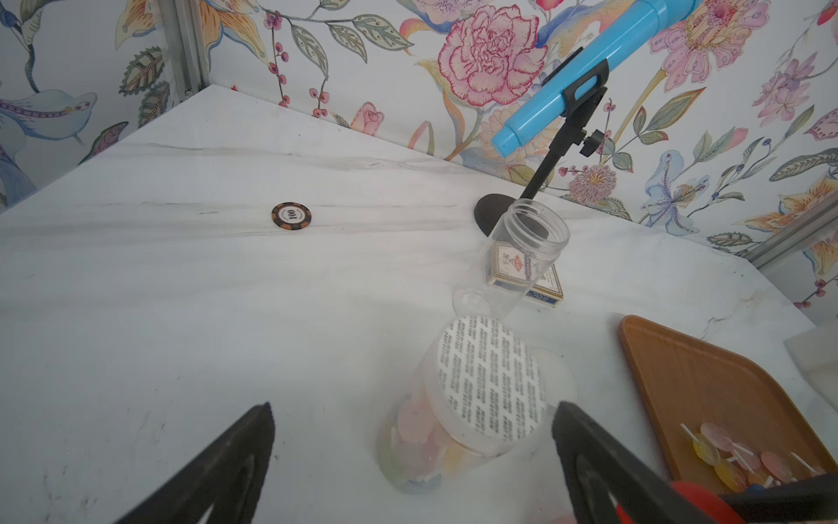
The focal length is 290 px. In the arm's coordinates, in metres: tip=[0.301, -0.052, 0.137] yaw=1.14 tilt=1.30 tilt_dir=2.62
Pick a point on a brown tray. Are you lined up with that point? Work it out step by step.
Brown tray: pixel (706, 386)
Going straight down, the gripper lands at: (351, 500)
Error right in the picture: about 0.388 m
Error up in the picture: about 0.109 m
Picture right, in the arm's axes = (cos(yaw), sin(yaw)) = (cos(1.14), sin(1.14)) = (0.418, 0.909)
Picture up, in the arm's axes = (-sin(yaw), cos(yaw)) = (-0.909, 0.418)
Move = error right * picture right + error up * picture up = 0.388 * (0.418, 0.909) + 0.109 * (-0.909, 0.418) = (0.063, 0.398) m
New position = tip + move = (0.301, -0.052) + (0.063, 0.398) = (0.364, 0.346) m
Length of the move = sqrt(0.063^2 + 0.398^2) = 0.403 m
Lined up (within 0.02 m)? 0.403 >= 0.02, so no
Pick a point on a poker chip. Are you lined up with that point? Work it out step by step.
Poker chip: pixel (290, 215)
Going straight down, the gripper lands at: (351, 500)
Error right in the picture: about -0.101 m
Error up in the picture: about 0.228 m
Picture right, in the arm's axes = (cos(yaw), sin(yaw)) = (cos(1.14), sin(1.14)) = (0.418, 0.909)
Picture up, in the arm's axes = (-sin(yaw), cos(yaw)) = (-0.909, 0.418)
Move = error right * picture right + error up * picture up = -0.101 * (0.418, 0.909) + 0.228 * (-0.909, 0.418) = (-0.249, 0.003) m
New position = tip + move = (0.301, -0.052) + (-0.249, 0.003) = (0.052, -0.049) m
Length of the move = sqrt((-0.249)^2 + 0.003^2) = 0.249 m
Lined up (within 0.02 m)? 0.249 >= 0.02, so no
